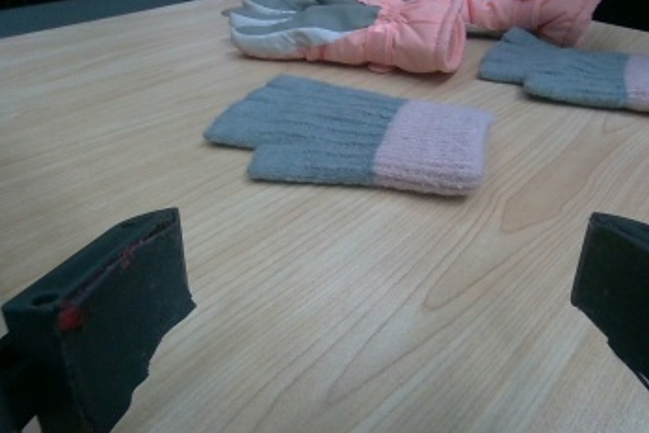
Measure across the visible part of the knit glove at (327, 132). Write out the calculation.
True size ~ 15.4 cm
Edges: (213, 123), (484, 145)
Apparent size = sqrt((484 - 213)**2 + (145 - 123)**2) = 272 px
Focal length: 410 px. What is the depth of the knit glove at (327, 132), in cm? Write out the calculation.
Distance from the camera = focal length * true size / apparent size = 410 * 15.4 / 272 = 23.2 cm
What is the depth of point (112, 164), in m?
0.223
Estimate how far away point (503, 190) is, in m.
0.206
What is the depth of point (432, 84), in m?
0.305
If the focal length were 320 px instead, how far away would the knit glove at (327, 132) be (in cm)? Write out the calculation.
Distance from the camera = focal length * true size / apparent size = 320 * 15.4 / 272 = 18.1 cm
